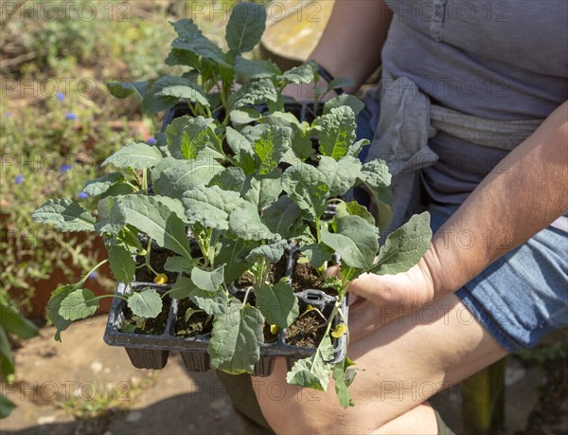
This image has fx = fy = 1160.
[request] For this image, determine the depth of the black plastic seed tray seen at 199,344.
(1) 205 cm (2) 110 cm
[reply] (2)
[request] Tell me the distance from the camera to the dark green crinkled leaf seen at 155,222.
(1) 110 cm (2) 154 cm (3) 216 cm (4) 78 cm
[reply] (1)
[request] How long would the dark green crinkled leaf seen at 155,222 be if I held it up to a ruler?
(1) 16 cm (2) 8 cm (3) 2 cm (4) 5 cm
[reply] (2)
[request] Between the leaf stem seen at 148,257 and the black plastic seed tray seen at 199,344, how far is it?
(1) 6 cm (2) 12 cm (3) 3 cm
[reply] (2)
